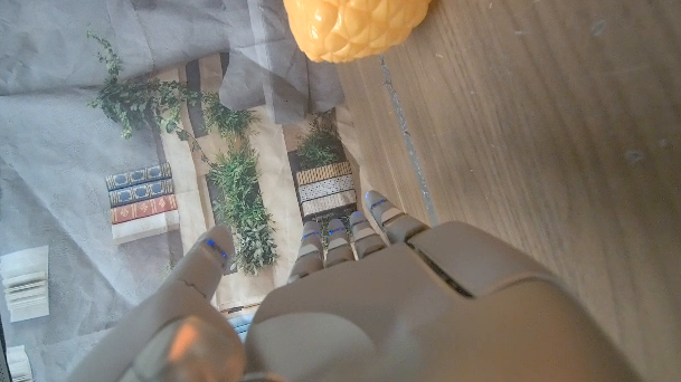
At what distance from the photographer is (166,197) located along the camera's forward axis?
0.532 meters

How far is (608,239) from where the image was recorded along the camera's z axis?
12.3 centimetres

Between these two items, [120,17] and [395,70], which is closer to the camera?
[395,70]

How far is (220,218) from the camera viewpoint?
1.787 ft

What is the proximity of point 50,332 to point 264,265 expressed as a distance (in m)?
0.435

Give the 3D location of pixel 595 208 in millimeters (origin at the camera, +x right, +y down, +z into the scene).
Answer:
(120, 8, 125)

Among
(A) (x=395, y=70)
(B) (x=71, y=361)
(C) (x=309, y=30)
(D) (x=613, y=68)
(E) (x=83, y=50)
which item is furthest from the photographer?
(E) (x=83, y=50)

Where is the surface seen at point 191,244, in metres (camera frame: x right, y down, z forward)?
(-0.327, 0.107, 0.529)

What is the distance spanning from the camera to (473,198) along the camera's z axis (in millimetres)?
218

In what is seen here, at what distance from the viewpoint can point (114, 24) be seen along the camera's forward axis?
577mm

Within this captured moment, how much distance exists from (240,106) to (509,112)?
1.728 ft

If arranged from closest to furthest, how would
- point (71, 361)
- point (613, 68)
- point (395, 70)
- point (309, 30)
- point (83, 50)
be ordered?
point (613, 68) → point (309, 30) → point (395, 70) → point (71, 361) → point (83, 50)

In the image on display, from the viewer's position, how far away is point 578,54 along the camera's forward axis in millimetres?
114

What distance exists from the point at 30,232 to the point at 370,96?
742mm

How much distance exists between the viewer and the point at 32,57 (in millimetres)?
549

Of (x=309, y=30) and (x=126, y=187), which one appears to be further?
(x=126, y=187)

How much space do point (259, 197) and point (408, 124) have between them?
0.372 metres

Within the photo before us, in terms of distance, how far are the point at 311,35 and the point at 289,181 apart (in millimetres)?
400

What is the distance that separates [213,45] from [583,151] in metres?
0.706

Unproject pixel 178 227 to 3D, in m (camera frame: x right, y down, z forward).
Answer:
(-0.356, 0.074, 0.529)

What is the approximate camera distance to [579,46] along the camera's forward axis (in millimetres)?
112

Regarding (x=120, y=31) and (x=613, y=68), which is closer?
(x=613, y=68)

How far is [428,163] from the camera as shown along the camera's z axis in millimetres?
278
